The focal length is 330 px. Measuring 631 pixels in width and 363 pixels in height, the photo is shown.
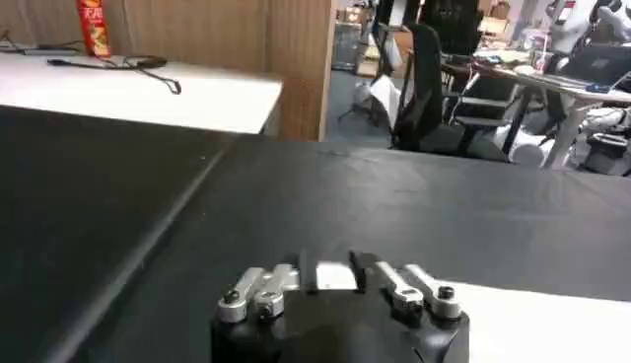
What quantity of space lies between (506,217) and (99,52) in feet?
3.915

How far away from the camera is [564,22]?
7.809ft

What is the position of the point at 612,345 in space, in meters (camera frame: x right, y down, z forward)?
(0.211, 0.116, 0.230)

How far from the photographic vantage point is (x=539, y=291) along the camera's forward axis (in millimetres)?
285

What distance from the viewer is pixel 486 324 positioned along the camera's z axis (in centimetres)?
23.6

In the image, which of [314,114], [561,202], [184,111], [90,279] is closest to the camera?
[90,279]

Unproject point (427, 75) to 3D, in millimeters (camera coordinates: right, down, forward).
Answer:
(541, -502, 1535)

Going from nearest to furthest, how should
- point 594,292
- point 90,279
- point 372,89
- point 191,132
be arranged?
point 90,279
point 594,292
point 191,132
point 372,89

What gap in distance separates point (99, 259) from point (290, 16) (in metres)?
0.995

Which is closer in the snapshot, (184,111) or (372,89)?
(184,111)

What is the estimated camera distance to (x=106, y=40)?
3.399 ft

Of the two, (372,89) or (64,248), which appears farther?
(372,89)

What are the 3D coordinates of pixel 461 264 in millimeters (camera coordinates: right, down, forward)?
(142, 79, 309)

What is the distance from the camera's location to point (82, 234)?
0.287 metres

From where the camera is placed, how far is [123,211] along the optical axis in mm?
323

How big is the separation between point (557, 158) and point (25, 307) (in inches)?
78.20

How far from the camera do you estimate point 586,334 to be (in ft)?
0.777

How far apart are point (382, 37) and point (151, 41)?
268.3 centimetres

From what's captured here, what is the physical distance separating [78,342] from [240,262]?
0.389ft

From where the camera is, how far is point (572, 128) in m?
1.557

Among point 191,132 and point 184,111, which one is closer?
point 191,132

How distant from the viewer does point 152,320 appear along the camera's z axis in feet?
0.728

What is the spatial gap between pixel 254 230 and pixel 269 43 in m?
1.090
